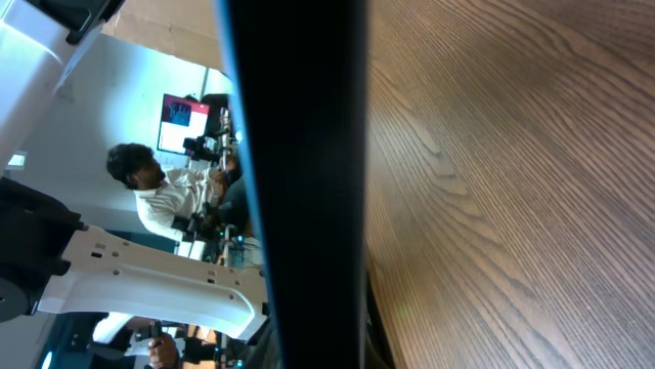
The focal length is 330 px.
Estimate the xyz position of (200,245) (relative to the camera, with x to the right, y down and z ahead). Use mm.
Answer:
(-659, 330, 1754)

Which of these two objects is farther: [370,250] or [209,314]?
[370,250]

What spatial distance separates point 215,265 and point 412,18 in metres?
0.44

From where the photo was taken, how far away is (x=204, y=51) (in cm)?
71.7

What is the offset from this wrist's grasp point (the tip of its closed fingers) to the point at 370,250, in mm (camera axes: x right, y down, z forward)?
(67, 62, 382)

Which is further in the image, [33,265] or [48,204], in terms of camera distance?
[48,204]

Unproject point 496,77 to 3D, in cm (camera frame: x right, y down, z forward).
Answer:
(17.5, -10.7, 33.5)

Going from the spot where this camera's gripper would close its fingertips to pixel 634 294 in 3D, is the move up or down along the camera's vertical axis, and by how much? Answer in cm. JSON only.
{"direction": "down", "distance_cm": 3.5}

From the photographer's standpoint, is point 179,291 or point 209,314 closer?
point 179,291

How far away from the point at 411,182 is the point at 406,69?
17.7cm

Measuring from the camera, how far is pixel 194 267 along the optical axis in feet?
1.13

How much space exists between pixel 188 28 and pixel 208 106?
2294mm

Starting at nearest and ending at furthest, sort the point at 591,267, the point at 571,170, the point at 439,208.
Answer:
the point at 591,267
the point at 571,170
the point at 439,208

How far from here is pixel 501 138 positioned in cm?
31.4

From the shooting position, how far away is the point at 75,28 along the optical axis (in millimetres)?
179

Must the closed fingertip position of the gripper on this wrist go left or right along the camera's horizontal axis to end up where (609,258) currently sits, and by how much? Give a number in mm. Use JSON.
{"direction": "right", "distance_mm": 191}

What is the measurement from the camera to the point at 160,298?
0.32 m

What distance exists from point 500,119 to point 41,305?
43.7 centimetres

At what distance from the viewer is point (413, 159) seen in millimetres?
428

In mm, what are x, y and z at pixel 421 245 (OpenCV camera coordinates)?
(112, 72, 386)

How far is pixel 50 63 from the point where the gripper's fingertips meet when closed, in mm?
213

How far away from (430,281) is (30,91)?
372 millimetres

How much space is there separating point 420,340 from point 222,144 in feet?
8.12

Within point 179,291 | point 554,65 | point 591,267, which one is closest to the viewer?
point 591,267

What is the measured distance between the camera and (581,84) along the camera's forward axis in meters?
0.26

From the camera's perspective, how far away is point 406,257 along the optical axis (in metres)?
0.40

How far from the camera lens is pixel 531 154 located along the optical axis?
285 mm
